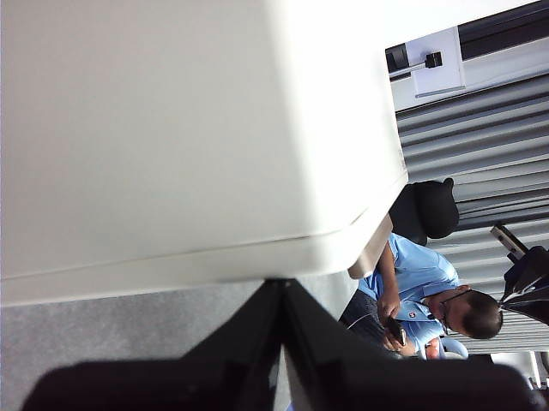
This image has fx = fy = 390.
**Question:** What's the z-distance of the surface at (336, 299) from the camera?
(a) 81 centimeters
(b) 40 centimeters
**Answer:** (a)

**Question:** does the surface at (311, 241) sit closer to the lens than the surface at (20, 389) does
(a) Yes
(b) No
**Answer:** (a)

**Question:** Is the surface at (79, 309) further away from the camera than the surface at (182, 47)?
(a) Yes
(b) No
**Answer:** (a)

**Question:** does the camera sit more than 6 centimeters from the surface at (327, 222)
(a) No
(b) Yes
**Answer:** (b)

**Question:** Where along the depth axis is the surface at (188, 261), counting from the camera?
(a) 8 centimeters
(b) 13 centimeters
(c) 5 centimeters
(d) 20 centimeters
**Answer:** (b)

